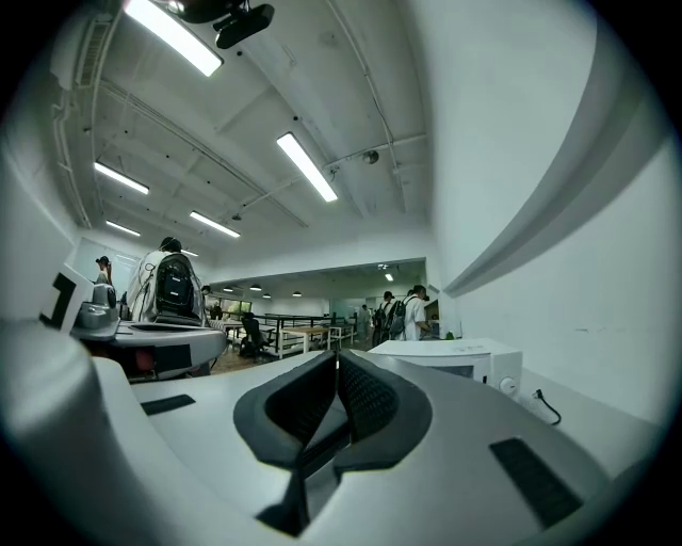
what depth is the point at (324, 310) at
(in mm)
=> Approx. 4747 millimetres.
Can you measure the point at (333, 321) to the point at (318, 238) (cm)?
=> Approx. 255.7 centimetres.
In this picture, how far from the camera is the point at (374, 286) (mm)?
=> Approx. 4848 millimetres.
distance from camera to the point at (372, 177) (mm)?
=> Approx. 2345 millimetres.
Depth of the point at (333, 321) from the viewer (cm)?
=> Approx. 479.6 centimetres.
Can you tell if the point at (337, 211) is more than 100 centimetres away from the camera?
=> Yes.
